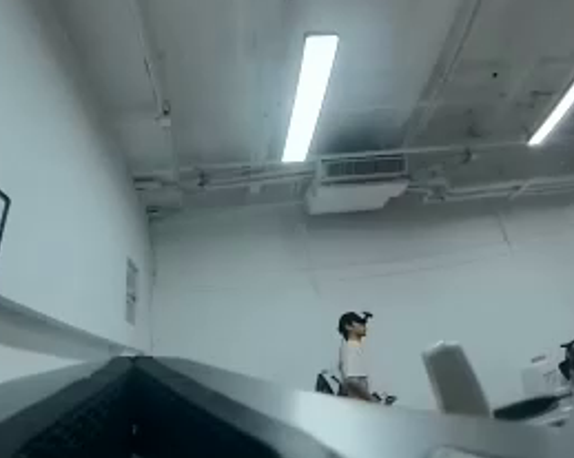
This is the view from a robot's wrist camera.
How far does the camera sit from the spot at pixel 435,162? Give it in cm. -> 402.0 centimeters
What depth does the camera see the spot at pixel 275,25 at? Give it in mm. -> 2226 millimeters
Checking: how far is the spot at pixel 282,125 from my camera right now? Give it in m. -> 3.099 meters
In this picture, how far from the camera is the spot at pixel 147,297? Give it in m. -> 3.154 meters
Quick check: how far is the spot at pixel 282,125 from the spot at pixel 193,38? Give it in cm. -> 120.3 centimeters
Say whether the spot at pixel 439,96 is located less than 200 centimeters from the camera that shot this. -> nope
